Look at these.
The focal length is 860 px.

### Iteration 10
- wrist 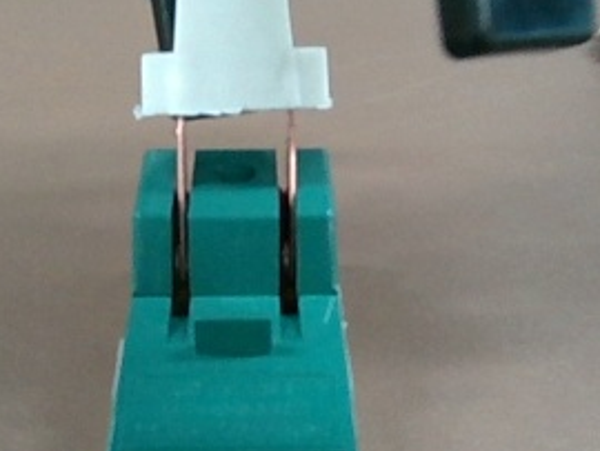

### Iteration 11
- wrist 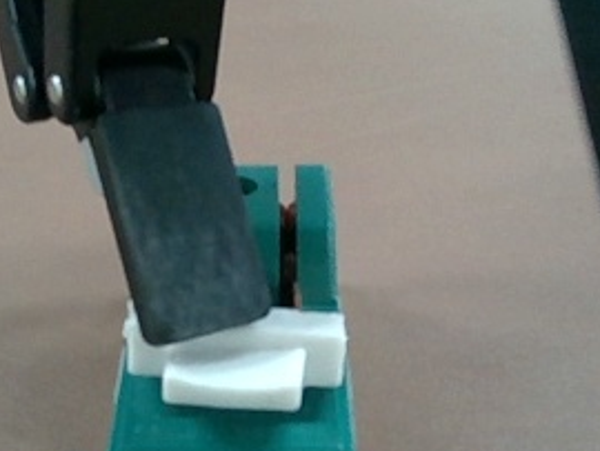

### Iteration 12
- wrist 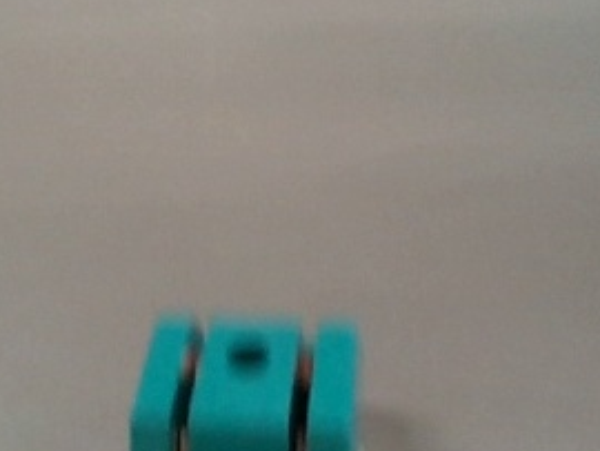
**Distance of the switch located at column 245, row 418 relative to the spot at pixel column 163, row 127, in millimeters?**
about 194 mm

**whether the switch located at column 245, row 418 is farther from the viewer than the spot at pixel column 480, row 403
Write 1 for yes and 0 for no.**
0

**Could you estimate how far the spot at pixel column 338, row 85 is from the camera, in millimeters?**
about 350 mm

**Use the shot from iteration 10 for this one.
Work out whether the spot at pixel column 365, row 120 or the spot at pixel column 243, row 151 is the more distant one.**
the spot at pixel column 365, row 120

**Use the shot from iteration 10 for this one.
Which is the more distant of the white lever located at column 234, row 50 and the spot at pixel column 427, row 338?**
the spot at pixel column 427, row 338

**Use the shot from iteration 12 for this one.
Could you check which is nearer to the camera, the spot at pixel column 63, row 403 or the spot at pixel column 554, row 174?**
the spot at pixel column 63, row 403

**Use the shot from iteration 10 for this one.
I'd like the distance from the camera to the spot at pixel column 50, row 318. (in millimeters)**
about 217 mm

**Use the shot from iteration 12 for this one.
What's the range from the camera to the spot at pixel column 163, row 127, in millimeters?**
about 327 mm

